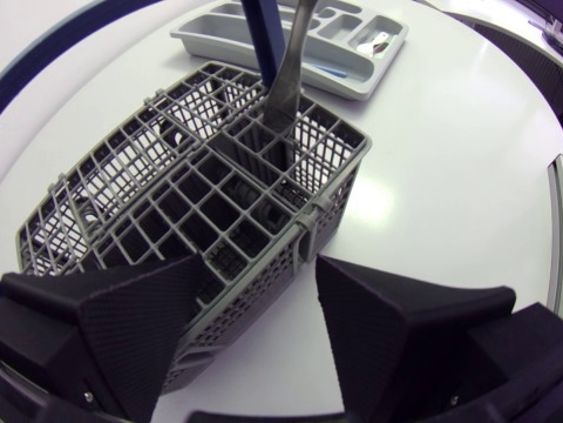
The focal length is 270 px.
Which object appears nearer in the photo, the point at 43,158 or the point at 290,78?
the point at 290,78

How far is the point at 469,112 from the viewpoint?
309mm

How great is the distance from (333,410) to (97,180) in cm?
37.1

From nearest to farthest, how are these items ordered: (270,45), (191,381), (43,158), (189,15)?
(270,45), (191,381), (43,158), (189,15)

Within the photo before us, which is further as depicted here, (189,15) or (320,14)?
(189,15)

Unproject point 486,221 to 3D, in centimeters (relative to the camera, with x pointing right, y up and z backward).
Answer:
(23.0, -1.6, -23.4)

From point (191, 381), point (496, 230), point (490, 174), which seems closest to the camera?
point (191, 381)

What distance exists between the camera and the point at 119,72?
416 mm

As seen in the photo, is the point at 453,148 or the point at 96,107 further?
the point at 96,107

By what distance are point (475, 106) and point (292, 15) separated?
38.4cm

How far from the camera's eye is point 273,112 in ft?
0.500

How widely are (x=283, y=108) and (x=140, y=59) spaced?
18.74 inches

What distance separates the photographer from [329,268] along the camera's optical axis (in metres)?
0.092

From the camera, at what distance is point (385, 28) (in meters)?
0.402

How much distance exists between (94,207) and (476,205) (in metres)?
0.354

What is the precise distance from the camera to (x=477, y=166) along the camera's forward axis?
266mm

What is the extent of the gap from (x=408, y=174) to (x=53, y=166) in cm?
51.6

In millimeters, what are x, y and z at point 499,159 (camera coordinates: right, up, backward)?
(300, 64, -269)

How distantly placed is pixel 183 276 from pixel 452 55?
1.914ft

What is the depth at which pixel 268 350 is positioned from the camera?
0.199 meters

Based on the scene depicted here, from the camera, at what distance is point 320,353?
196 millimetres

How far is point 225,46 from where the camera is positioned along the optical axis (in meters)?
0.329

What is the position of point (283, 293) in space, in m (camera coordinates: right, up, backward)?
(0.002, -0.070, -0.220)
